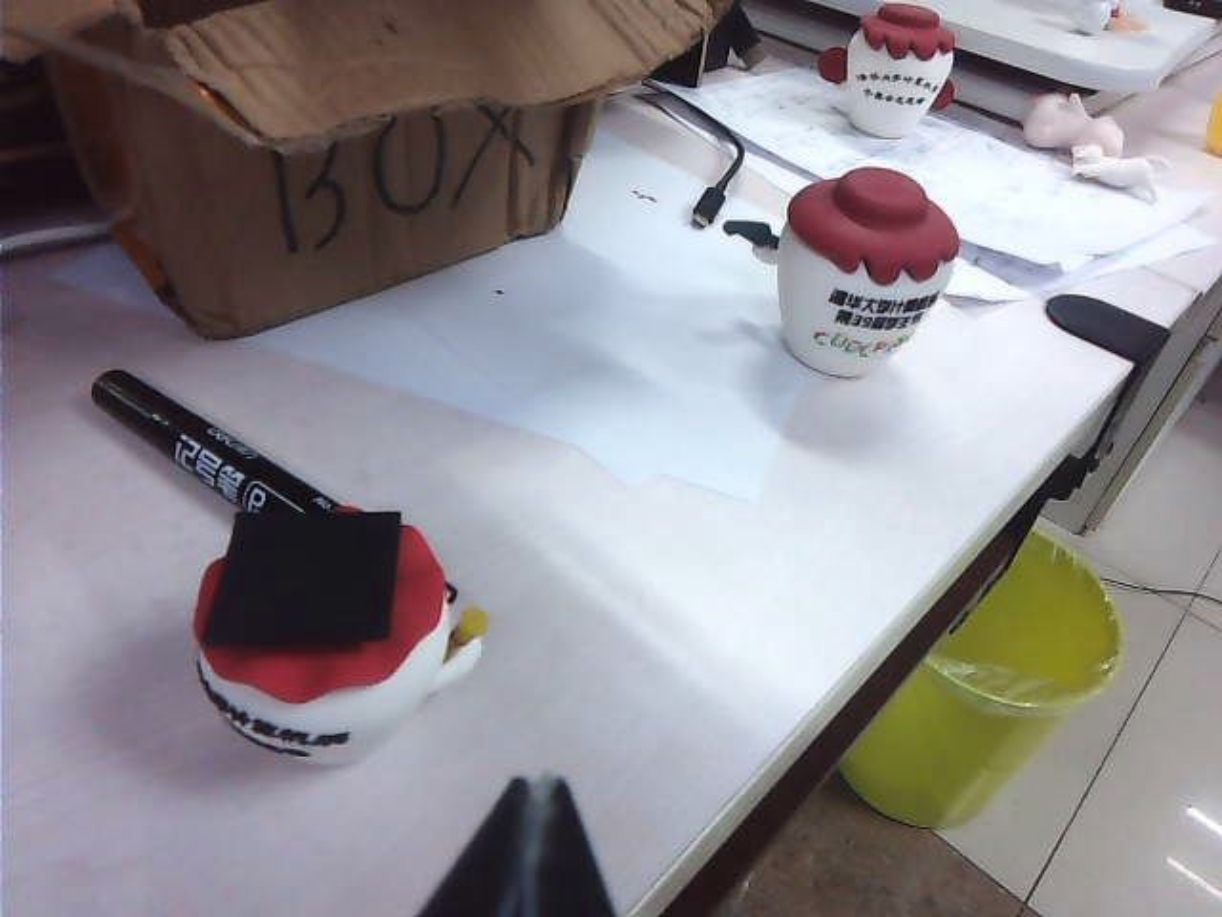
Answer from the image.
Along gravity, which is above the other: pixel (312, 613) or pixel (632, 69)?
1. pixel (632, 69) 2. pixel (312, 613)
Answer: 1
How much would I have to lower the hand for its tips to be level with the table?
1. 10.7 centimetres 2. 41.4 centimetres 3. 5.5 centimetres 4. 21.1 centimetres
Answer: 1
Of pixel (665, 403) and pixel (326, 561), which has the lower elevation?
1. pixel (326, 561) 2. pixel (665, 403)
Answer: 2
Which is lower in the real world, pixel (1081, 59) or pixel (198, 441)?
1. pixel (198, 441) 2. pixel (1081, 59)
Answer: 1
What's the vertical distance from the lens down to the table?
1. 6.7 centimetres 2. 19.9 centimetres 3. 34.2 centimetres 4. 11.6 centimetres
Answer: 2
